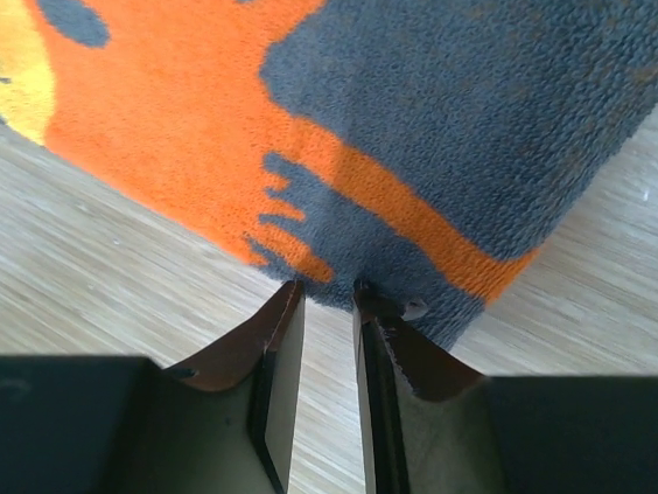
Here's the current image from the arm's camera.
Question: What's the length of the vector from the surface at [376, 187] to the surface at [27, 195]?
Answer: About 7.2in.

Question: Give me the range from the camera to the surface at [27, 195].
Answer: About 8.6in.

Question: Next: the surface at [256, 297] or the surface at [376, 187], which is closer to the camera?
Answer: The surface at [376, 187].

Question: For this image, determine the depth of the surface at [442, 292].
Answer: About 4.9in.

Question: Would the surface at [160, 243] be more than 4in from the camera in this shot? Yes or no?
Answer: Yes.

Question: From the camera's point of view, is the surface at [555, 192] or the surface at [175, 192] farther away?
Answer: The surface at [175, 192].

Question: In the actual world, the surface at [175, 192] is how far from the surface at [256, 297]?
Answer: About 2.1in.

